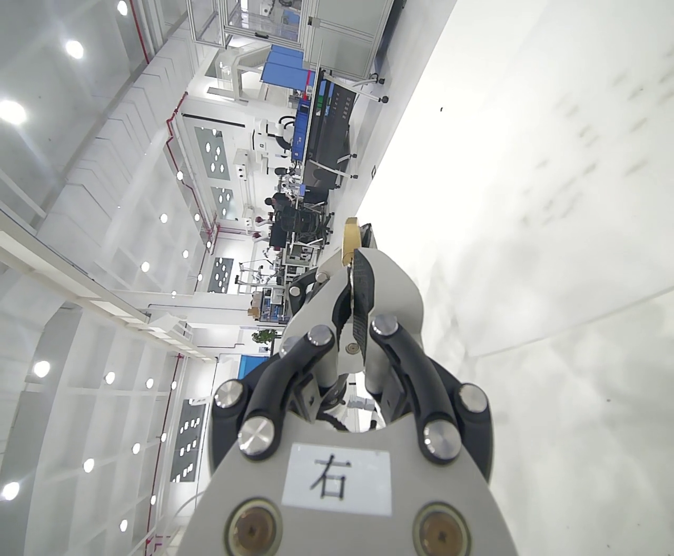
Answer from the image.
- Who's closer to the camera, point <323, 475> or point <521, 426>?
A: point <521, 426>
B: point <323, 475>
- B
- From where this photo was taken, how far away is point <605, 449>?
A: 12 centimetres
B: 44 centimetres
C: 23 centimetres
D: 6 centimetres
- A
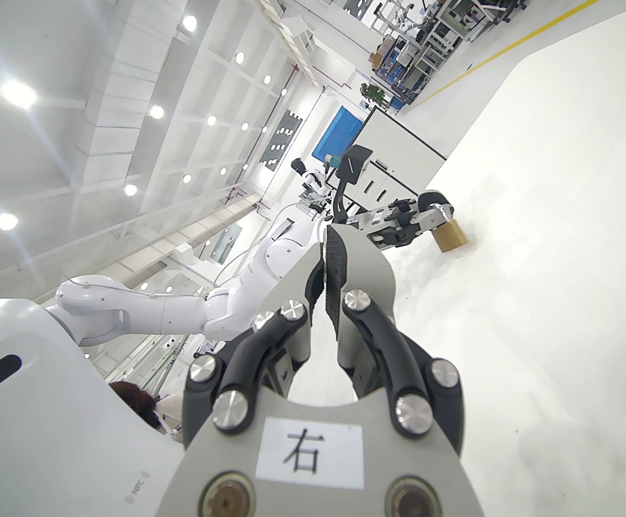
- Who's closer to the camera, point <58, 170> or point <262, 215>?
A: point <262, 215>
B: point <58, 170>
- B
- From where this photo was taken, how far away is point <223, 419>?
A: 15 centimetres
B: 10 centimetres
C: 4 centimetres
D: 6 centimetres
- D
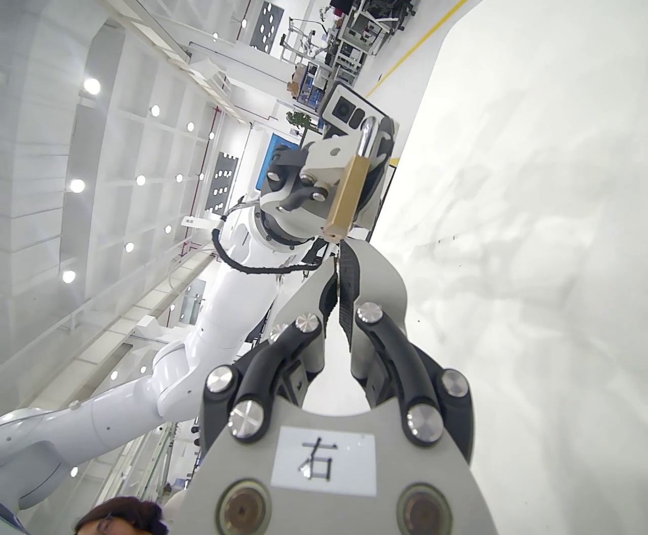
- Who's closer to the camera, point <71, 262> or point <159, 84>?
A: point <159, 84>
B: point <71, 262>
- B
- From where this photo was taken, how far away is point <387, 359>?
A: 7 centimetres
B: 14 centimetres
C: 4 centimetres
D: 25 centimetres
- A
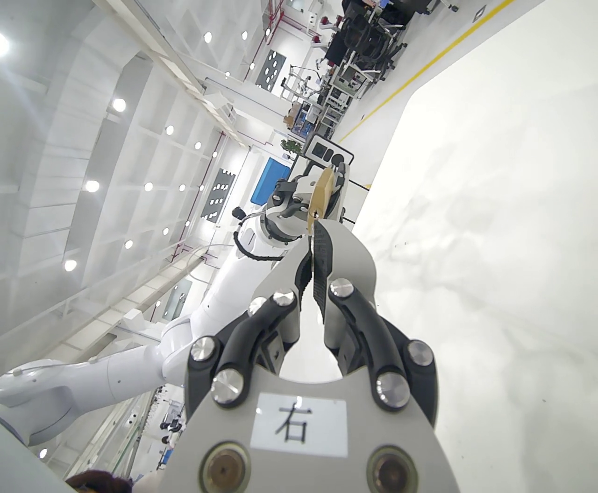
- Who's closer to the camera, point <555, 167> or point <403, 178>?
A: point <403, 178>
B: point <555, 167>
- B
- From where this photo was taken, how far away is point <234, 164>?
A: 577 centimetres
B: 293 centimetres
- A
